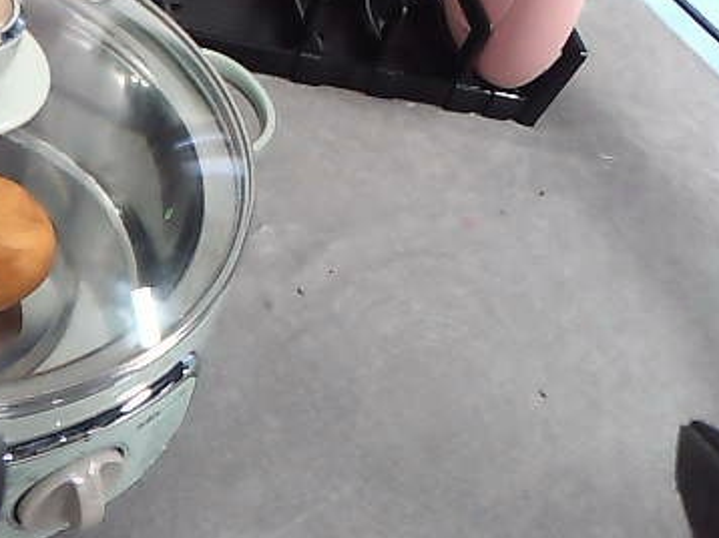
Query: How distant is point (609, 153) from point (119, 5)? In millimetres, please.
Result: About 502 millimetres apart.
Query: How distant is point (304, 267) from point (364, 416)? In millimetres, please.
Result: About 103 millimetres apart.
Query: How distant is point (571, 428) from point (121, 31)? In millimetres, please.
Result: About 354 millimetres apart.
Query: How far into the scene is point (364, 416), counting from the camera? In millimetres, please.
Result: Its depth is about 506 millimetres.
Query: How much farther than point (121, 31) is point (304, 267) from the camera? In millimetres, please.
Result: Point (304, 267) is farther by 154 millimetres.
